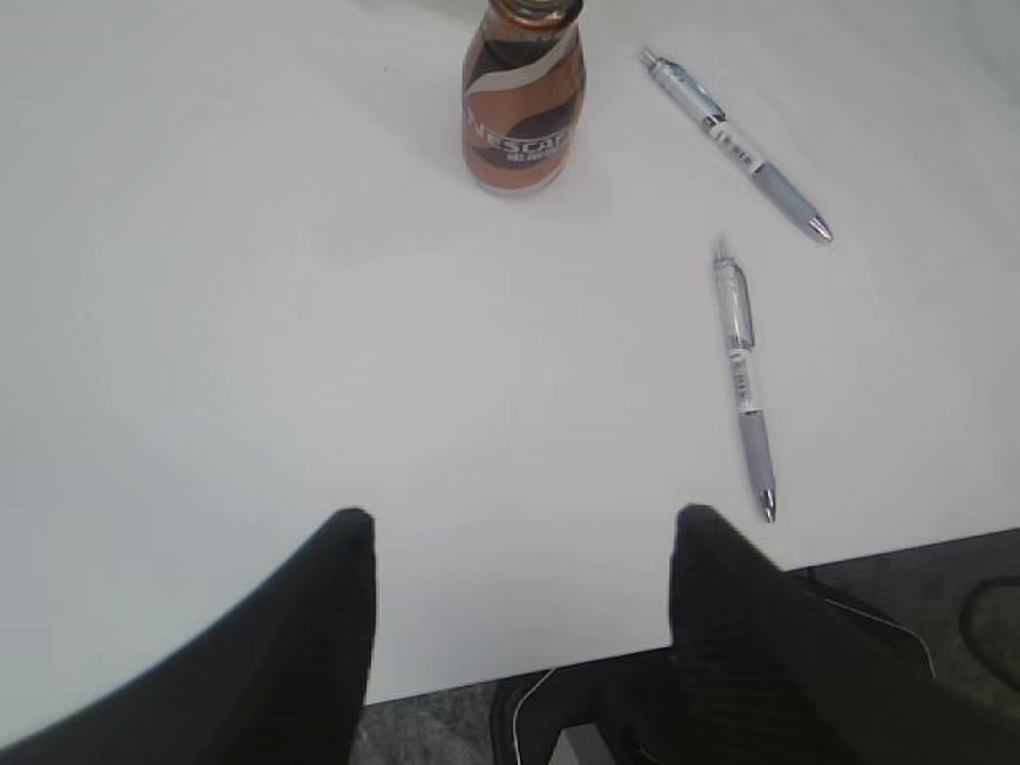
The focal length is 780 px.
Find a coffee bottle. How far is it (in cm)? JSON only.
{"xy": [526, 59], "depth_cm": 31.6}
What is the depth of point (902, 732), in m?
0.065
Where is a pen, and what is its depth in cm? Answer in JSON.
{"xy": [666, 72], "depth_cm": 44.2}
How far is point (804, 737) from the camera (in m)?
0.071
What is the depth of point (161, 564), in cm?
37.1
